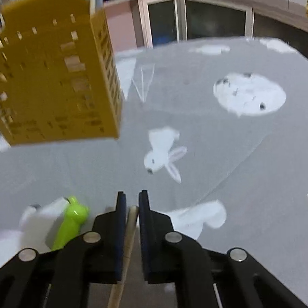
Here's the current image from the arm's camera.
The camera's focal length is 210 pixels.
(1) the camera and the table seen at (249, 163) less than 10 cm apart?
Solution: No.
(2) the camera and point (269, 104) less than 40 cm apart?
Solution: Yes.
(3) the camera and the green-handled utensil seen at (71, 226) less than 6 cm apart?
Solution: No.
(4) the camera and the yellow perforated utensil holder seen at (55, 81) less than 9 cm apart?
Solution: No.
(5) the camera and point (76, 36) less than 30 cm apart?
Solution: Yes.
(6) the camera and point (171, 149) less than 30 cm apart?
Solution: Yes.
